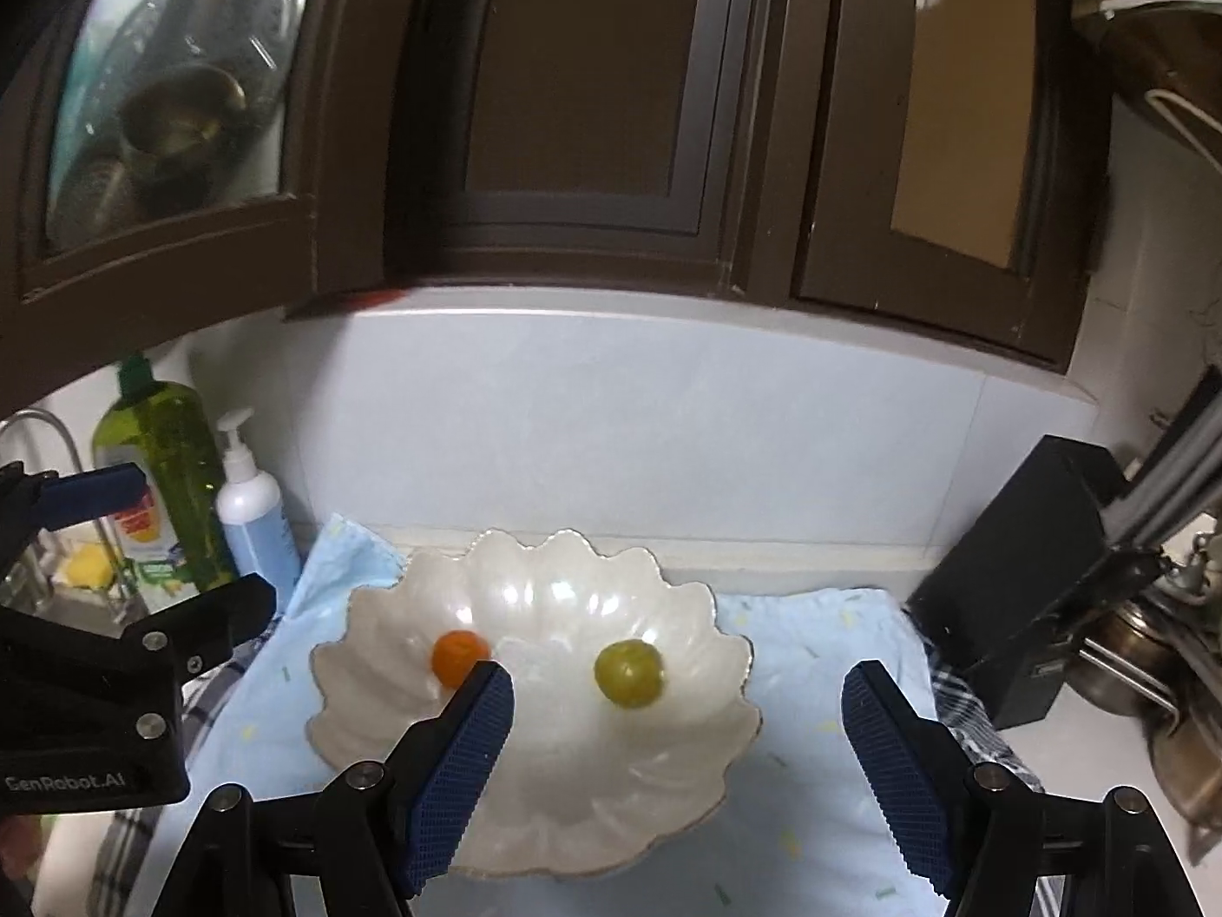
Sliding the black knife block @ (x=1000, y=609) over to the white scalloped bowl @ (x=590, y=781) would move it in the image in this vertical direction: down.
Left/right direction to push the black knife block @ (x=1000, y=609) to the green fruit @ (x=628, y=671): left.
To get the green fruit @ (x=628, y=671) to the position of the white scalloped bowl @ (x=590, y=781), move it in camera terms 22 mm left, 63 mm down and 39 mm back.
